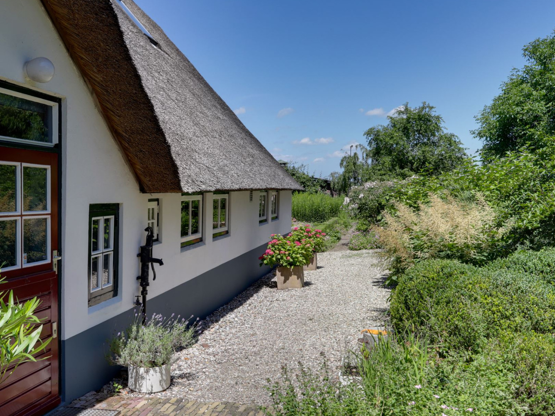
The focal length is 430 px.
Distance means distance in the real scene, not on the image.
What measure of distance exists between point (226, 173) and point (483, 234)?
4.17 meters

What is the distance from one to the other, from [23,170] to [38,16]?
136 centimetres

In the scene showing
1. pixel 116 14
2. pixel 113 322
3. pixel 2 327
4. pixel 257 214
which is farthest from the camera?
pixel 257 214

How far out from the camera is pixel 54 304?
3.93 metres

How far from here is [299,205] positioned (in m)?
27.1

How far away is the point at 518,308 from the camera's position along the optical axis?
14.8 feet

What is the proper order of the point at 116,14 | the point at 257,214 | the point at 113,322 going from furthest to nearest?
1. the point at 257,214
2. the point at 113,322
3. the point at 116,14

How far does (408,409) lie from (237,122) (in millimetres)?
10219

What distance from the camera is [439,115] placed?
32.3 metres

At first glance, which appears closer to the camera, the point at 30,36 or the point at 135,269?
the point at 30,36

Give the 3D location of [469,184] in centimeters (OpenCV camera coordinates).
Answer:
(376, -47, 881)

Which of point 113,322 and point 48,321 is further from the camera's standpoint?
point 113,322

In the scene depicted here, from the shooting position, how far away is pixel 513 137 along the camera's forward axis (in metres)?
24.0

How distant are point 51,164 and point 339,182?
117ft

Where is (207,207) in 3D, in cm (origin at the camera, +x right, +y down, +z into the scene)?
(-131, 0, 796)

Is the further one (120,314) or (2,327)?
(120,314)

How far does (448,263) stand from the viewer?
6.04 metres

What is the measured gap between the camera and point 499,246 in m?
6.88

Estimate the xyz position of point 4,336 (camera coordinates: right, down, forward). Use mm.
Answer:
(-1337, 631, 2043)

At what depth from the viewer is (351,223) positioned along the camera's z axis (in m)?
24.7

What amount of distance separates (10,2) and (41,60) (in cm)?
48

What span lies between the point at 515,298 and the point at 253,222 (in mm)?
7397

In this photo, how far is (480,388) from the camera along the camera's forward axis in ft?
10.9
